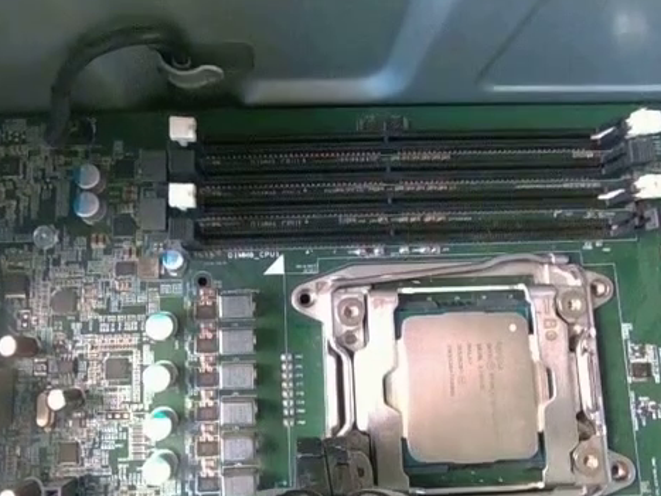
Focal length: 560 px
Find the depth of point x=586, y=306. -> 17.8 centimeters
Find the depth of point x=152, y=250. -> 17.3 centimeters
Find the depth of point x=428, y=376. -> 16.8 centimeters
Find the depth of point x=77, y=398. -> 15.9 centimeters
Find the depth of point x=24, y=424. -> 16.2 centimeters
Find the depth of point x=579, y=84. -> 18.6 centimeters
